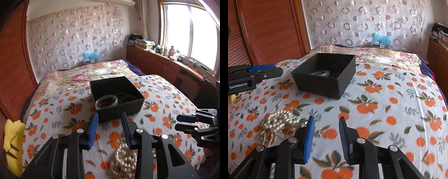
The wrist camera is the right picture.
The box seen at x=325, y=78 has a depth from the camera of 0.215 metres.
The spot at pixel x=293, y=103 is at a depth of 0.244 metres.
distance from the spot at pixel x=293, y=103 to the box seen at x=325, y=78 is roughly 0.103 metres
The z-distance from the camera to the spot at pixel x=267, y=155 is 0.055 metres.
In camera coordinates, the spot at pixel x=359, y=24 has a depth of 1.720 metres.
